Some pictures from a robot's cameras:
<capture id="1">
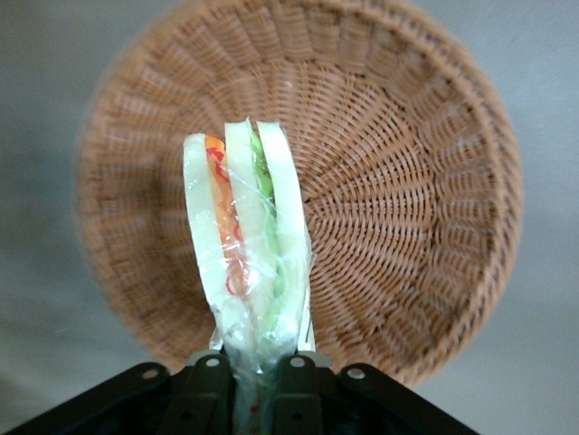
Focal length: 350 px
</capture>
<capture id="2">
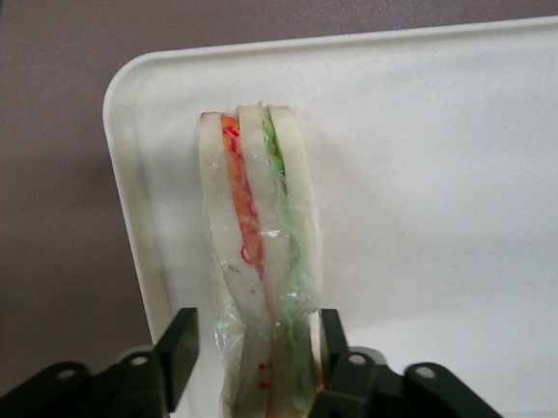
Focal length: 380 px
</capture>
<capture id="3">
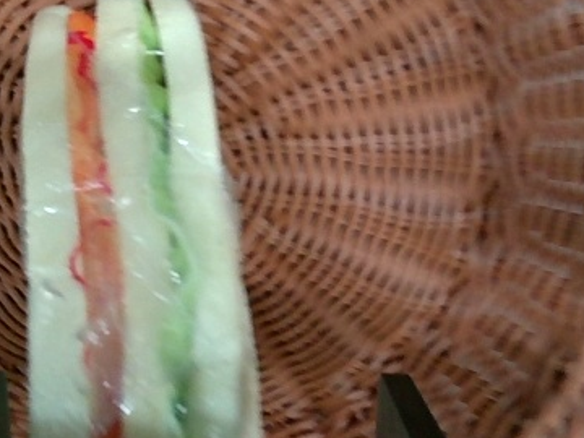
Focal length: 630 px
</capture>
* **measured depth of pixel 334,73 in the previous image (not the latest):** 19.2 centimetres.
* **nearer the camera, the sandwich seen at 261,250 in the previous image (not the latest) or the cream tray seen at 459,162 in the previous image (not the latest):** The sandwich.
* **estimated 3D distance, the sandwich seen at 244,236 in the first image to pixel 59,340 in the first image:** 31.4 centimetres.
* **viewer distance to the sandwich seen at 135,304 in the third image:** 13.6 centimetres.
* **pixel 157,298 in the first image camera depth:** 27.9 centimetres.
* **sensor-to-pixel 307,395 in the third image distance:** 23.2 centimetres.
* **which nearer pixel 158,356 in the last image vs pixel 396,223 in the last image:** Pixel 158,356 in the last image.
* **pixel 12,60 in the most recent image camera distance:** 19.9 centimetres.
